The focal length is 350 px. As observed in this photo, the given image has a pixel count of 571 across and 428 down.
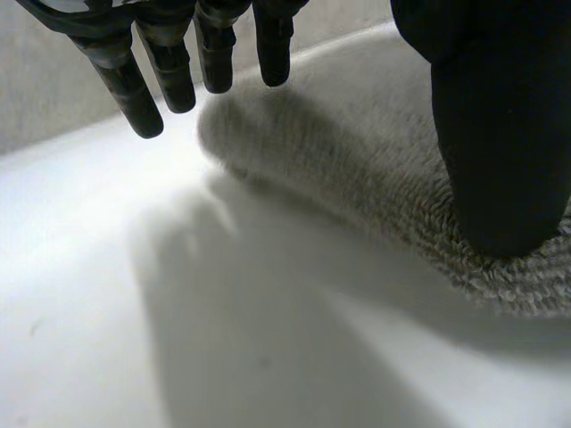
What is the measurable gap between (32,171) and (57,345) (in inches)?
12.16

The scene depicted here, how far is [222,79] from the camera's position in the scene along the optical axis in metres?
0.347

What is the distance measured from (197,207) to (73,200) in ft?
0.506

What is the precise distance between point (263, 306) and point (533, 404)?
172 millimetres

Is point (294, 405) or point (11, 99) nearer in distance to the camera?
point (294, 405)

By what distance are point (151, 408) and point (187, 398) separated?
0.023m

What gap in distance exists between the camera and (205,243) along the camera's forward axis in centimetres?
31.8

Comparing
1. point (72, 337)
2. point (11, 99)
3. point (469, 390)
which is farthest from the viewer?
point (11, 99)

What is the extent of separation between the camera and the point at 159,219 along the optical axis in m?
0.351

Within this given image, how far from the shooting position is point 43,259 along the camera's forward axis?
32.7 cm

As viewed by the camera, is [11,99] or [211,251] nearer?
[211,251]

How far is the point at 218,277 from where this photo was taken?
0.288 metres

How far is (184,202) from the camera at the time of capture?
36.7cm

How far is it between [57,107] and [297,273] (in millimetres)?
506

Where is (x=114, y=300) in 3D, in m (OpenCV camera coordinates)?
(-0.138, 0.068, 0.281)

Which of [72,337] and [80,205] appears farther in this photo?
[80,205]

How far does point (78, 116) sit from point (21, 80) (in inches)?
3.31

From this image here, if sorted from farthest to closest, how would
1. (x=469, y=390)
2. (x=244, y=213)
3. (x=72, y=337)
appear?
(x=244, y=213) → (x=72, y=337) → (x=469, y=390)

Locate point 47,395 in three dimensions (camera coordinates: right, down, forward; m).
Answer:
(-0.156, 0.117, 0.227)

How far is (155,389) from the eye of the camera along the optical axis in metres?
0.223

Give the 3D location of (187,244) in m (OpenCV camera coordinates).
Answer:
(-0.090, 0.025, 0.321)

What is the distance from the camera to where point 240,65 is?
0.665 meters

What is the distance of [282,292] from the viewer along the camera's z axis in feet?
0.885
